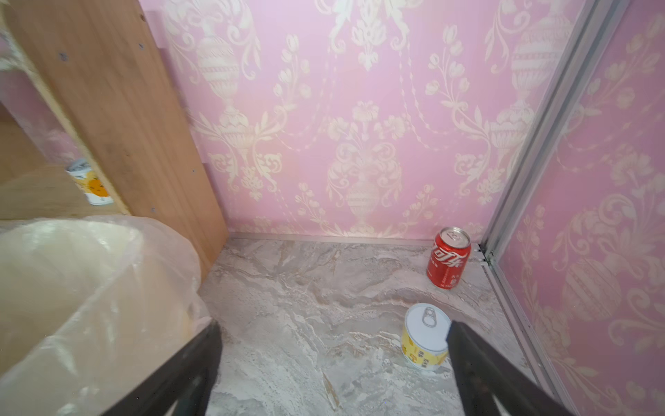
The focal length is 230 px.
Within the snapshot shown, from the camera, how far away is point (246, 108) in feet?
1.576

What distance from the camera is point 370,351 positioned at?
0.406m

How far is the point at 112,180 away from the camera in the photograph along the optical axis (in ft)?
1.082

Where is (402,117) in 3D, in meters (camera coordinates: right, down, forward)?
(0.137, -0.159, 0.457)

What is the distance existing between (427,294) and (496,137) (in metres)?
0.322

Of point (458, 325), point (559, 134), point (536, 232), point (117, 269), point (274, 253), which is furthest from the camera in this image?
point (274, 253)

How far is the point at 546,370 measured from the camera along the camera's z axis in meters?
0.393

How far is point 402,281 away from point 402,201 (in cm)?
17.4

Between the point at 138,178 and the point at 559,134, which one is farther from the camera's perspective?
the point at 559,134

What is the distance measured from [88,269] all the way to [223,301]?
0.228 metres

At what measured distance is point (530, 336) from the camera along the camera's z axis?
0.442 m

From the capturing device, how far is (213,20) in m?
0.404

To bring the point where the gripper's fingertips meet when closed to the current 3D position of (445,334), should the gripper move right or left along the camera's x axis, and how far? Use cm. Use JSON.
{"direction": "right", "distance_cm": 17.6}

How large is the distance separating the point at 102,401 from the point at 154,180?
0.311 meters

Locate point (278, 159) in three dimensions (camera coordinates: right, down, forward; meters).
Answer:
(-0.124, -0.096, 0.538)

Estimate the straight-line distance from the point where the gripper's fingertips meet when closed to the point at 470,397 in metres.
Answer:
0.051

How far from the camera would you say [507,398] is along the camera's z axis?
63mm

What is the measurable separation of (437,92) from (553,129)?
212mm

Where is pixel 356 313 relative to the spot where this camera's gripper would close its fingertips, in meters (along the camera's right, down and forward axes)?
(0.046, 0.150, 0.365)

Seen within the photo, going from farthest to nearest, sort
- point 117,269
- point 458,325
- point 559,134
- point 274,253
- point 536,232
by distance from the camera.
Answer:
point 274,253
point 536,232
point 559,134
point 117,269
point 458,325

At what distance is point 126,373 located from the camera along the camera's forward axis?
0.661 feet

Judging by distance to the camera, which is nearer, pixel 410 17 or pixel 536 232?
pixel 410 17

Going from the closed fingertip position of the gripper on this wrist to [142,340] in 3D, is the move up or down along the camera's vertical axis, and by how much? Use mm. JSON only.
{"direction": "down", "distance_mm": 68}

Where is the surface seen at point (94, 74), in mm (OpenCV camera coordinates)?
(-315, -159, 306)

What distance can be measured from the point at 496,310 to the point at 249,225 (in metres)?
0.610

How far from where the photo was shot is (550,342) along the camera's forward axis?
1.387 feet
